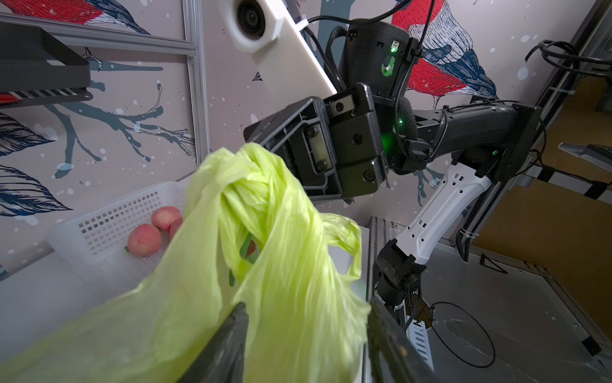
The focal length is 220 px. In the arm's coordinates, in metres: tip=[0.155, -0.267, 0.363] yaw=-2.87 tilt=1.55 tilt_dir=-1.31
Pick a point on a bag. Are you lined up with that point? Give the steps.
Bag: pixel (245, 184)
Spot straight below the gripper: (304, 308)
Error right in the picture ≈ -0.031 m
Error up in the picture ≈ 0.022 m
Picture right, in the arm's axes = (cos(yaw), sin(yaw)) = (cos(-2.87), sin(-2.87)) = (-0.963, -0.268)
Picture up, in the arm's axes = (-sin(yaw), cos(yaw)) = (0.268, -0.963)
Move = error right × picture right + error up × picture up = -0.031 × (-0.963, -0.268) + 0.022 × (0.268, -0.963) = (0.036, -0.013) m
Target = tip + move = (0.155, -0.267) + (0.036, -0.013) = (0.191, -0.280) m
Distance to move = √(0.036² + (-0.013)²) = 0.038 m
Lined up (within 0.02 m)? 0.038 ≥ 0.02, so no
